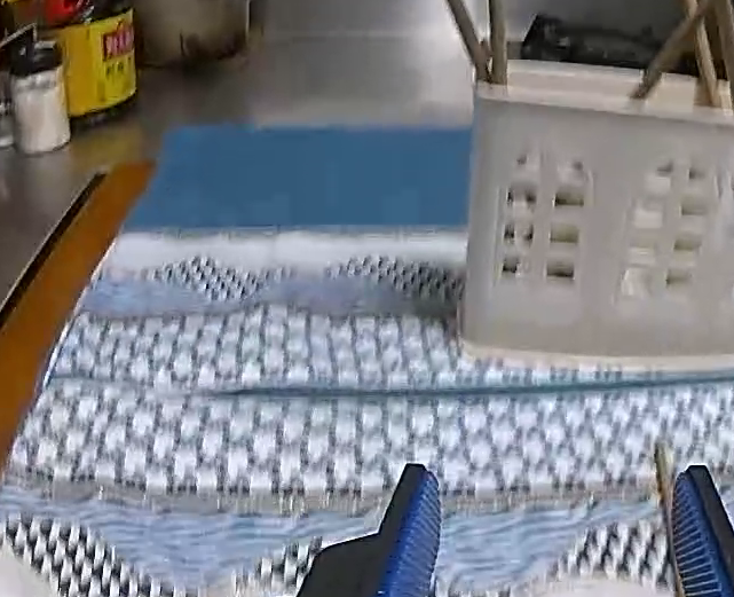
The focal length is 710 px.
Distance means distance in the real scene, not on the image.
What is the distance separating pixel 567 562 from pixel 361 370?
14.8cm

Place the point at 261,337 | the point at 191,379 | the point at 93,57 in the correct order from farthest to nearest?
1. the point at 93,57
2. the point at 261,337
3. the point at 191,379

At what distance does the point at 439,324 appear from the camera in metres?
0.399

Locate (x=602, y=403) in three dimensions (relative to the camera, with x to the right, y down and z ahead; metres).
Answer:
(0.119, 0.054, 0.343)

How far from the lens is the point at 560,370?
361 mm

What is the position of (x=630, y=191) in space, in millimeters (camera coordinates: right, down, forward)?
(120, -50, 308)

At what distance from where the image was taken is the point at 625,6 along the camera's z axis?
1.032 meters

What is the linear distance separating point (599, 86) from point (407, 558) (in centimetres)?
30.9

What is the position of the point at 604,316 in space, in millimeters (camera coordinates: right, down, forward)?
(121, 9, 347)

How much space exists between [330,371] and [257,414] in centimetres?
4.7

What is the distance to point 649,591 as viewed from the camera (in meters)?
0.250

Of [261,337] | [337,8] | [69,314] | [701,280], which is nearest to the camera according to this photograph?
[701,280]

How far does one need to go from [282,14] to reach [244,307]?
786mm

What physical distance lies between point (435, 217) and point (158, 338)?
22.1 cm

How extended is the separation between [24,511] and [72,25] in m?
0.570

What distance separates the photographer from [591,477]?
0.994 feet

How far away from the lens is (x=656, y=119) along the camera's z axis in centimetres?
28.7

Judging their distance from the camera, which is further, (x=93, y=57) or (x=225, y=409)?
(x=93, y=57)

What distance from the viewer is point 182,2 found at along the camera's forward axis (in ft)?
2.771

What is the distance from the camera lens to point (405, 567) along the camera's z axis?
95mm

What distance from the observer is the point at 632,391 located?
34.9 centimetres

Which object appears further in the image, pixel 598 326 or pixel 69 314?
pixel 69 314
